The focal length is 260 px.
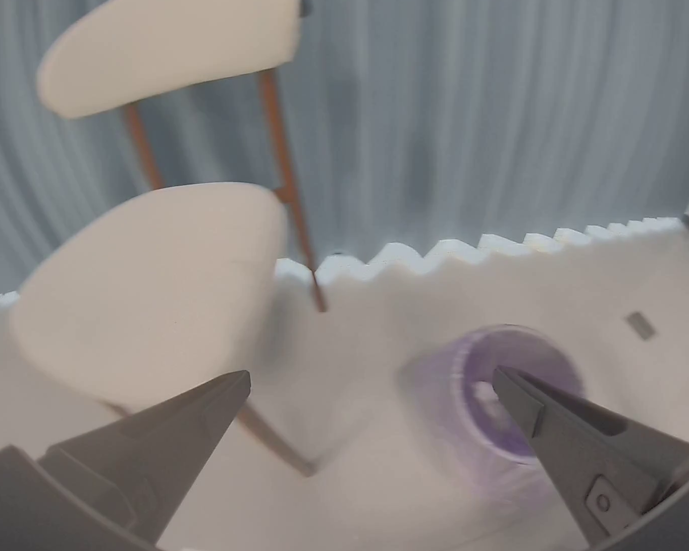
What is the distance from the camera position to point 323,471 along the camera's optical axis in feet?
1.472

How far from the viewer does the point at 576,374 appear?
0.309 meters

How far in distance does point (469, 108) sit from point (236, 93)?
58.0cm

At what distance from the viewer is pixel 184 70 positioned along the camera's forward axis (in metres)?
0.270

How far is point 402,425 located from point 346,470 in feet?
0.477

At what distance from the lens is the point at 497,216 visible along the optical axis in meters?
0.808

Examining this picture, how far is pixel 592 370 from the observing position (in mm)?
499

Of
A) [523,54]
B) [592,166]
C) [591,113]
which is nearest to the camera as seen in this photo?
[523,54]

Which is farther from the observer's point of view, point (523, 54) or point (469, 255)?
point (469, 255)

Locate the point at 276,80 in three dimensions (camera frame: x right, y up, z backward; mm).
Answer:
(-105, 279, -313)

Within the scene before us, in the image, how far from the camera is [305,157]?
0.545m

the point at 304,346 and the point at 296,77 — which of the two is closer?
the point at 296,77

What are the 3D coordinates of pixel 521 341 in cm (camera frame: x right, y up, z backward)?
(29.8, -12.0, -38.6)

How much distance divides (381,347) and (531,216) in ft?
2.197

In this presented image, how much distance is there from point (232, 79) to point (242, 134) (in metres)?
0.127

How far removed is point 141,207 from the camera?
372 millimetres

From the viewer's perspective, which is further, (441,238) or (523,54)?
(441,238)

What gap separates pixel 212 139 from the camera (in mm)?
509

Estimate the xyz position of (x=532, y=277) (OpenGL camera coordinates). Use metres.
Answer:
(0.632, -0.020, -0.756)

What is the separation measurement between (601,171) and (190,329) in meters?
1.211

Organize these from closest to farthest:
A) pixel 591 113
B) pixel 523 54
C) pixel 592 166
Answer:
pixel 523 54 → pixel 591 113 → pixel 592 166

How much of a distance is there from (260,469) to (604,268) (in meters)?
1.263

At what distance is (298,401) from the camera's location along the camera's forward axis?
56.2 centimetres
